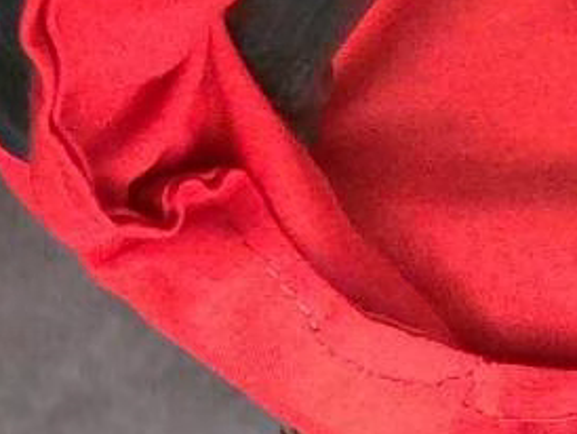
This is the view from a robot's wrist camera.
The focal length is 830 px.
- point-to-point distance the surface at (68, 329)–the surface at (129, 388): 0.04m
- distance between the surface at (575, 409) and the surface at (443, 5): 0.05m
- the surface at (575, 409) z distance from camera: 0.10m
